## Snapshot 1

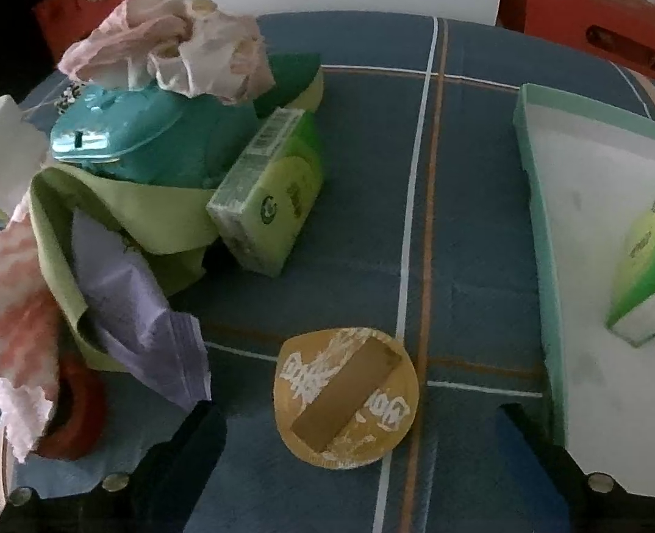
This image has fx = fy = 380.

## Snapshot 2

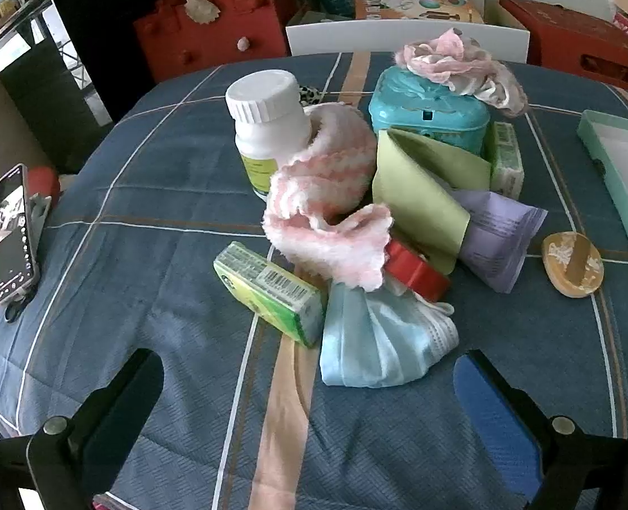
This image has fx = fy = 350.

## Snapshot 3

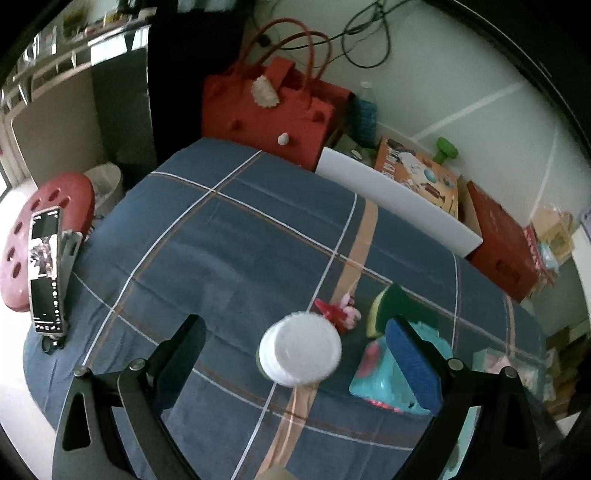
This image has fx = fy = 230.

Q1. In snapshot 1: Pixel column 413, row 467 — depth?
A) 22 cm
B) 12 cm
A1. B

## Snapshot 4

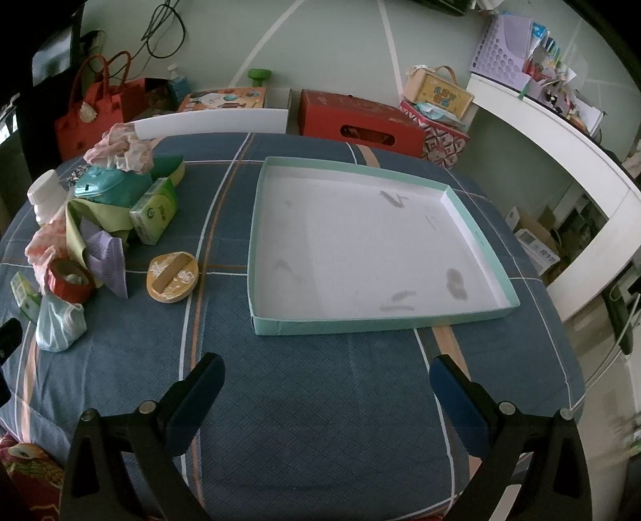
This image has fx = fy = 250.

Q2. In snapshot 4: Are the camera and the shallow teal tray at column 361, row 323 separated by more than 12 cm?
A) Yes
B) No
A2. A

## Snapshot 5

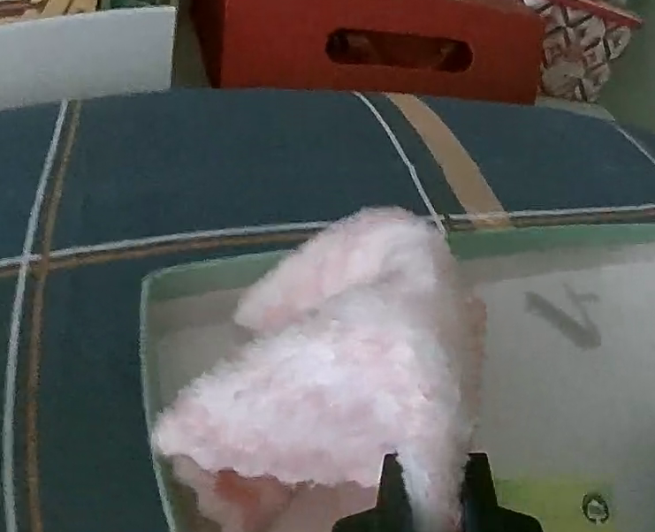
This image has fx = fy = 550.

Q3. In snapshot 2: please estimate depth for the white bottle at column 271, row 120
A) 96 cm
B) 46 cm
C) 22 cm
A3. C

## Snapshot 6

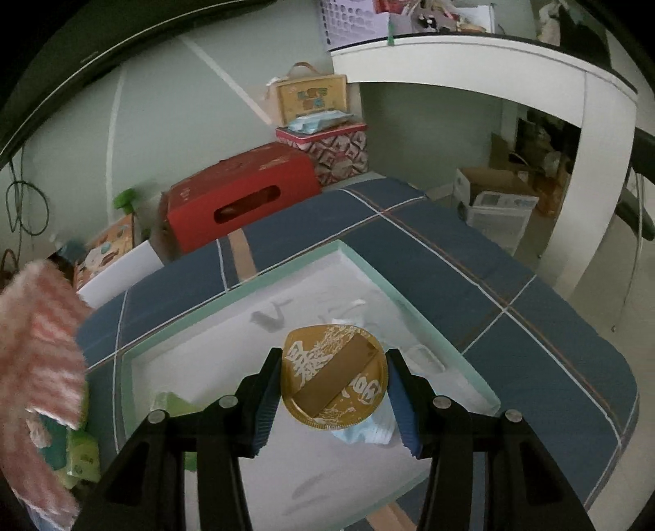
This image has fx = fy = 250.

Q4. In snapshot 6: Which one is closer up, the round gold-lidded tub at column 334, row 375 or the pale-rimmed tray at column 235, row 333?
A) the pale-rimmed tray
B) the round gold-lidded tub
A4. B

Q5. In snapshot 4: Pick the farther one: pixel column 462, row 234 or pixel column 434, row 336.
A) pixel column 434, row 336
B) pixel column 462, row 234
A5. B

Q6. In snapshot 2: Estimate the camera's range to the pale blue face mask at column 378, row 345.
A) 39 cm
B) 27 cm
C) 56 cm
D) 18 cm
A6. D

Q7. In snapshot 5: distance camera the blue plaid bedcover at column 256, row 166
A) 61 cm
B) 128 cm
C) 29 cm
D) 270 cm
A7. C

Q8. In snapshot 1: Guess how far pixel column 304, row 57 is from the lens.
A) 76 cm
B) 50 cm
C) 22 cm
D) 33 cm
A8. C

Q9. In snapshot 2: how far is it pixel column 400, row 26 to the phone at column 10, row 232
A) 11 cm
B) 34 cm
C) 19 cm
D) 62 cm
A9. D

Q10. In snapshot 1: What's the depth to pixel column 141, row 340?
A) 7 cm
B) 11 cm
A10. B

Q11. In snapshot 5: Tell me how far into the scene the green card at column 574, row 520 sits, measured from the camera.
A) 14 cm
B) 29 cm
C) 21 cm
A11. A

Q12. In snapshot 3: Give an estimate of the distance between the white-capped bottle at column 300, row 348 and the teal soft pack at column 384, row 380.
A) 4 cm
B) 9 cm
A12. B

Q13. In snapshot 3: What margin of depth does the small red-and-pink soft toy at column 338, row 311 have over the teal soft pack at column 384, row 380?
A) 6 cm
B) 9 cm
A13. B

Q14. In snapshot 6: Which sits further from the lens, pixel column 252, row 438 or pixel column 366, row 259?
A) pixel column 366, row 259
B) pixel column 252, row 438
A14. A

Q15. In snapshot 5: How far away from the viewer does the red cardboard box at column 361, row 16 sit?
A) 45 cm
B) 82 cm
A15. A

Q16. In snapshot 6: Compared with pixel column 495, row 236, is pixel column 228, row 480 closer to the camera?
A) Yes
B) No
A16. A

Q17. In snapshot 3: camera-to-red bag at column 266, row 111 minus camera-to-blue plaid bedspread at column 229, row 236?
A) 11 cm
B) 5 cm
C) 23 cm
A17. A

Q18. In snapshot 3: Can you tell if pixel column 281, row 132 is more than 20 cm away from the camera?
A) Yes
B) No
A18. A

